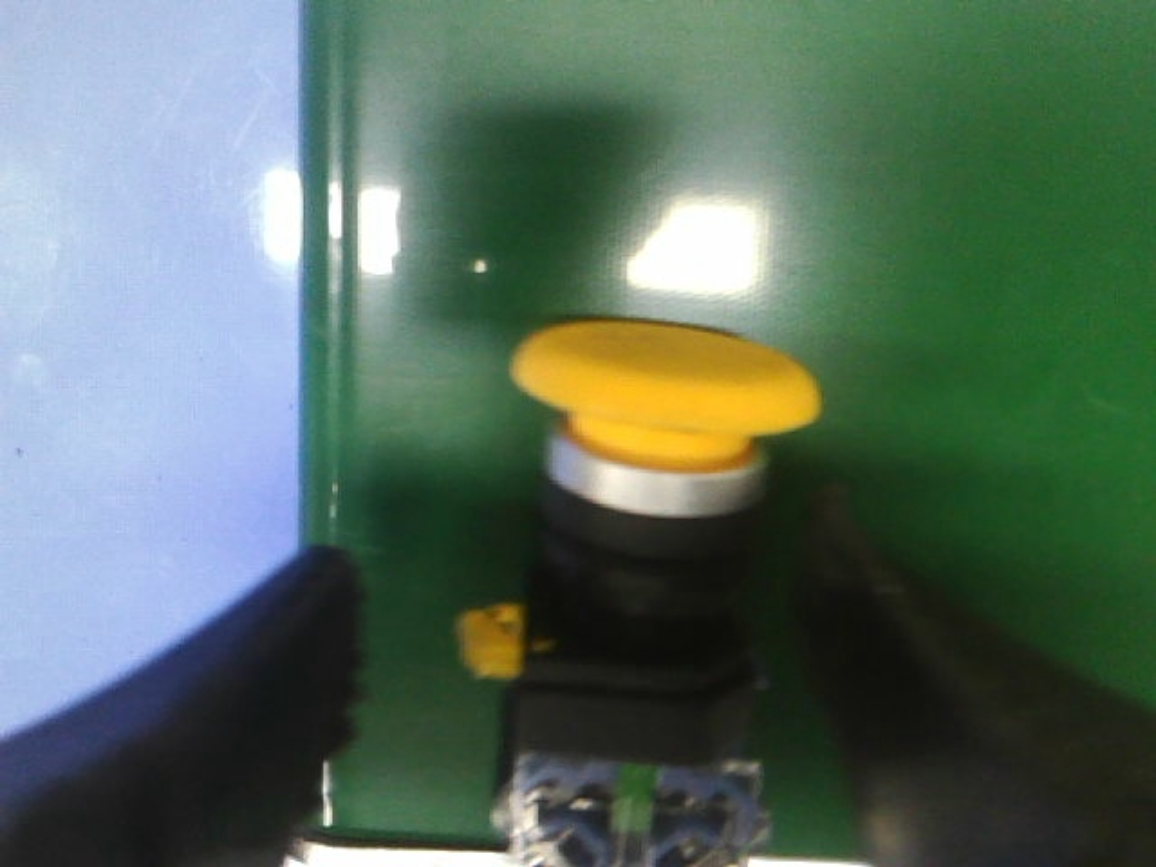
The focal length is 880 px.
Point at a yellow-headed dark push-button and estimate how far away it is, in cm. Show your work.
Location: (656, 396)
Edge pixels: (515, 380), (817, 413)
Size in pixels = √((817 − 515)² + (413 − 380)²) = 304 px
Actual size ≈ 4.4 cm
Depth = focal length × actual size / size in pixels = 880 × 4.4 / 304 = 12.7 cm
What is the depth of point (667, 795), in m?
0.12
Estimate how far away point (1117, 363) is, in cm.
13.9
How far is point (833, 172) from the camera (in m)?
0.13
